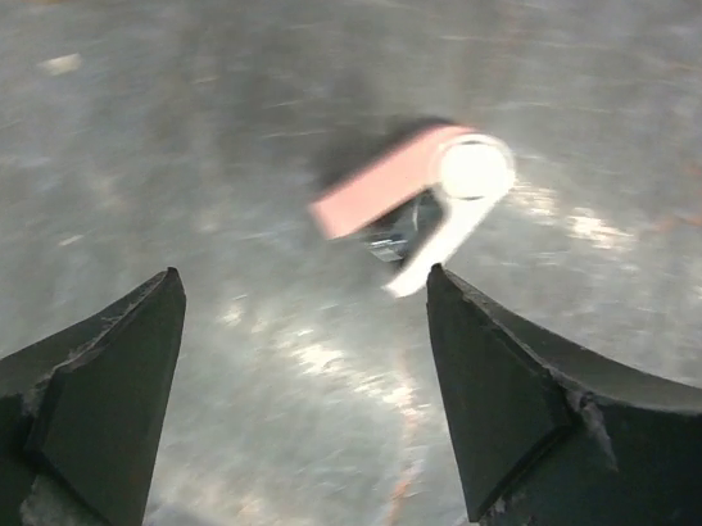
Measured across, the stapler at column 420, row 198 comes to 4 centimeters.
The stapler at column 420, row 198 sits 21 centimeters from the camera.
